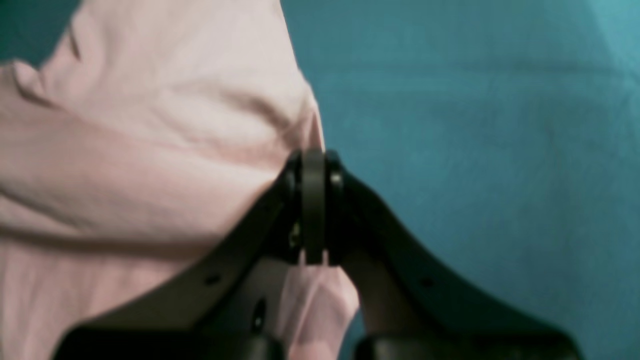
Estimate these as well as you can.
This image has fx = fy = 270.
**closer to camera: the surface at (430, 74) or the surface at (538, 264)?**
surface at (538, 264)

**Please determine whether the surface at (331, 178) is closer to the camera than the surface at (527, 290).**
Yes.

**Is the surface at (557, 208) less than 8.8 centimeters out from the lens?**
No.

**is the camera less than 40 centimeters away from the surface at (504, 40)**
Yes.

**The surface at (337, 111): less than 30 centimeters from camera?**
Yes.

